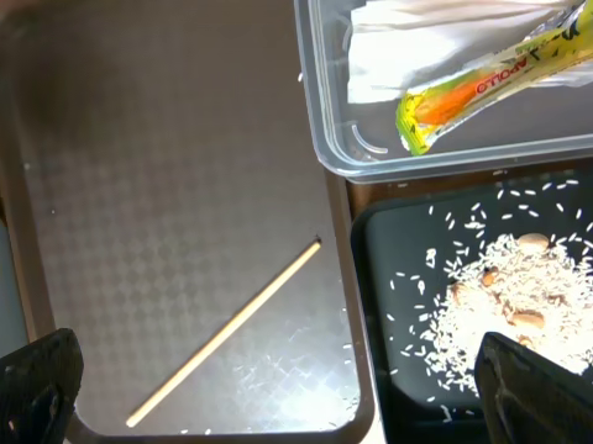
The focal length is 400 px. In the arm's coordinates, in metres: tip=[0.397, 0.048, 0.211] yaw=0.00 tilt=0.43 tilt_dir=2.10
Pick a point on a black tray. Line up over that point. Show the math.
Black tray: pixel (376, 247)
Spot straight below the gripper: (338, 251)
Error right in the image ≈ 0.028 m
Error up in the image ≈ 0.004 m
Image right, in the arm's axes = (cos(yaw), sin(yaw)) = (cos(0.00), sin(0.00)) = (1.000, 0.000)
Image up, in the arm's axes = (-sin(yaw), cos(yaw)) = (0.000, 1.000)
Move = error right × image right + error up × image up = 0.028 × (1.000, 0.000) + 0.004 × (0.000, 1.000) = (0.028, 0.004) m
Target = tip + move = (0.397, 0.048) + (0.028, 0.004) = (0.425, 0.052) m
Distance to move = √(0.028² + 0.004²) = 0.028 m
Lined up before moving (within 0.02 m)? 0.028 ≥ 0.02, so no
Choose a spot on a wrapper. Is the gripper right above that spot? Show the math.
Wrapper: pixel (513, 68)
Spot straight below the gripper: (338, 251)
Error right in the image ≈ 0.106 m
Error up in the image ≈ 0.120 m
Image right, in the arm's axes = (cos(yaw), sin(yaw)) = (cos(0.00), sin(0.00)) = (1.000, 0.000)
Image up, in the arm's axes = (-sin(yaw), cos(yaw)) = (0.000, 1.000)
Move = error right × image right + error up × image up = 0.106 × (1.000, 0.000) + 0.120 × (0.000, 1.000) = (0.106, 0.120) m
Target = tip + move = (0.397, 0.048) + (0.106, 0.120) = (0.503, 0.168) m
Distance to move = √(0.106² + 0.120²) = 0.160 m
Lined up (within 0.02 m)? 0.160 ≥ 0.02, so no
